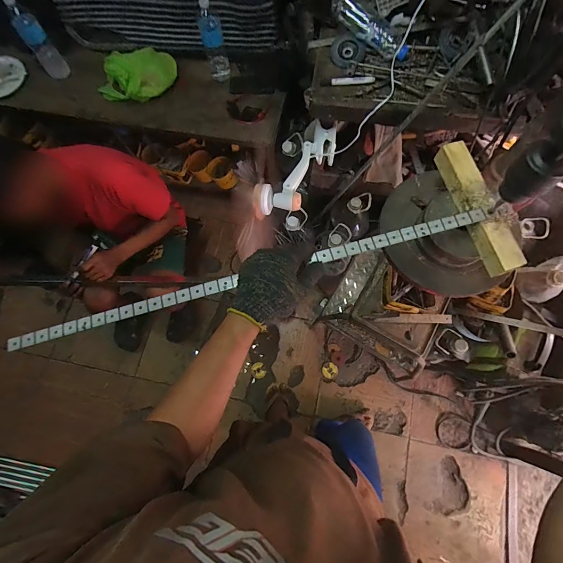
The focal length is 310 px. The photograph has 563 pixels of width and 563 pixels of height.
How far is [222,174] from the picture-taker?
1.404m

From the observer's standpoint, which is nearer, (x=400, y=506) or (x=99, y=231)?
(x=99, y=231)

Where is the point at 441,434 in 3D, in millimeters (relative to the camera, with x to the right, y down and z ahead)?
(651, 624, 1239)

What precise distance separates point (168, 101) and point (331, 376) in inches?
50.09

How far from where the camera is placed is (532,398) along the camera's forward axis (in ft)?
3.477

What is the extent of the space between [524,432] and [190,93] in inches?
69.31

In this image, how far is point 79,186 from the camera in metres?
0.851

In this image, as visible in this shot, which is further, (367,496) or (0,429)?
(0,429)

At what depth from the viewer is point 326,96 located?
79.5 centimetres

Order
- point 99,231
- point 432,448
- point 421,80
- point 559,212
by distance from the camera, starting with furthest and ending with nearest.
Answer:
1. point 432,448
2. point 559,212
3. point 99,231
4. point 421,80

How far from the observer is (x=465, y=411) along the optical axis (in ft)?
4.151

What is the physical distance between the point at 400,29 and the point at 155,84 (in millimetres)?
828

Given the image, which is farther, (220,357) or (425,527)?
(425,527)

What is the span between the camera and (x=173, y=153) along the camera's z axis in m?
1.365

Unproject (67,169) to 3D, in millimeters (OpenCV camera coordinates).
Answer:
(-542, -284, 799)

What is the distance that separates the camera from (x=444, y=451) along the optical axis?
3.976 feet

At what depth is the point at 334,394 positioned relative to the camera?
4.244 ft

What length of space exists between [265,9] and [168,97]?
17.79 inches

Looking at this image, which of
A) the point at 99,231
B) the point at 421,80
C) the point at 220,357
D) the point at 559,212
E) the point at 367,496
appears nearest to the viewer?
the point at 220,357

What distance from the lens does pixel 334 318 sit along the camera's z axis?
1150 mm

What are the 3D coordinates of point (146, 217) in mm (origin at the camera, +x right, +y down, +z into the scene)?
(-472, -223, 1093)

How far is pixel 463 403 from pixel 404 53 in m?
1.285

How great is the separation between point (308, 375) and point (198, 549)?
45.05 inches
